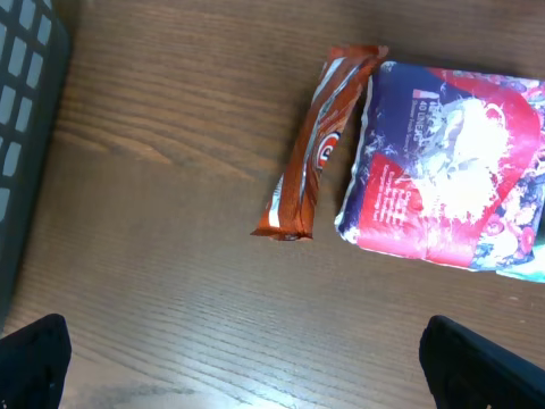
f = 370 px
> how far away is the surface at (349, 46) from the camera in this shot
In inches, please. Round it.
about 13 inches
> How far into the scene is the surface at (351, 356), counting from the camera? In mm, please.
about 301 millimeters
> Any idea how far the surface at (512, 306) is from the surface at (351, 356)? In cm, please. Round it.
about 13 centimeters
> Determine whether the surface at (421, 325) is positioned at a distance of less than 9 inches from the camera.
no
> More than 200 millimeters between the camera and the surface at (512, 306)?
yes
